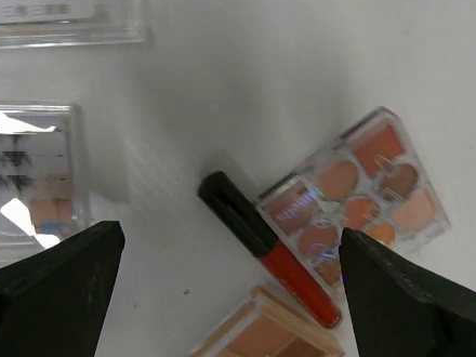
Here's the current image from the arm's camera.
If a cursor that belongs on the small round-pan palette at <366, 183> sat on the square brown palette at <264, 354> instead, which way would it be off, right or left?
Left.

Which way would you flick the small round-pan palette at <366, 183>, left or right from the camera's view, to widen its gap to the square brown palette at <264, 354>?
Right.

Taking the top-left corner as the origin, which would have the minimum y pixel coordinate, the square brown palette at <264, 354> or the small round-pan palette at <366, 183>?
The small round-pan palette.

Taking the top-left corner as the origin, which would have the minimum y pixel coordinate, the square brown palette at <264, 354> or the small round-pan palette at <366, 183>?
The small round-pan palette.

